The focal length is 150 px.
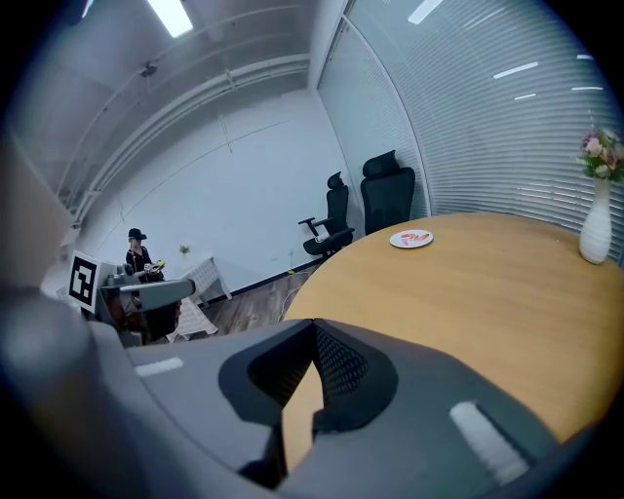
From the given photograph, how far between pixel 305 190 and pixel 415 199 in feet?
4.447

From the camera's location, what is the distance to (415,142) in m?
0.685

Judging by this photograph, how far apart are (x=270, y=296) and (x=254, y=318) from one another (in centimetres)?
36.6

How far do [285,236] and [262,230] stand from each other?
1.051 feet

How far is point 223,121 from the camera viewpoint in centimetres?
148.1

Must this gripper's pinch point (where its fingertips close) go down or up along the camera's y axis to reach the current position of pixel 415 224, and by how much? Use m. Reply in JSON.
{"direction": "up", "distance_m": 0.148}

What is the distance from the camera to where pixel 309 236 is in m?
2.076

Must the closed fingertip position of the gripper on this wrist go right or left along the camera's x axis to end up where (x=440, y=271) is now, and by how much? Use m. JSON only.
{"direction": "right", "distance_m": 0.311}

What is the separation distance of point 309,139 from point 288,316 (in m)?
2.104

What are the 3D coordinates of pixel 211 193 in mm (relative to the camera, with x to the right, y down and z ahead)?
(-1408, -712, 1714)

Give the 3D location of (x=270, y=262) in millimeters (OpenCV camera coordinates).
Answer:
(-638, 251, 2098)

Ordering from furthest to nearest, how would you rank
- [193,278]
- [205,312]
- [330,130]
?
[205,312], [330,130], [193,278]

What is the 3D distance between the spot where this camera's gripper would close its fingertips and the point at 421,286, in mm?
301

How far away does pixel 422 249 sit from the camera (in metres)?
0.397

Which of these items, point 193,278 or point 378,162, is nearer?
point 378,162

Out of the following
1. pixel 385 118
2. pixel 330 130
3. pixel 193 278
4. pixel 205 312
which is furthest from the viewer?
pixel 205 312

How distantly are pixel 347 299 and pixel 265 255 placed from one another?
1.893m

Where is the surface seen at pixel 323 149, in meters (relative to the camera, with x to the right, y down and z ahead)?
(0.120, -1.287, 1.772)

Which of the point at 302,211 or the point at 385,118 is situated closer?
the point at 385,118

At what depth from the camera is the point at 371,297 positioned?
0.308 meters

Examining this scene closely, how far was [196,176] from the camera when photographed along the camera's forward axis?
1.617 m

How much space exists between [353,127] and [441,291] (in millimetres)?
1579

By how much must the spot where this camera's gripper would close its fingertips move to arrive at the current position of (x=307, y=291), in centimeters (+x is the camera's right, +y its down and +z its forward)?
(-1.2, 8.1, 30.7)

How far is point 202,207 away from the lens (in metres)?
1.735

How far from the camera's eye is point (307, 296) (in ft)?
1.288

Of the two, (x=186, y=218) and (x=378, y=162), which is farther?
(x=186, y=218)

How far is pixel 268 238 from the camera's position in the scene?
2.000m
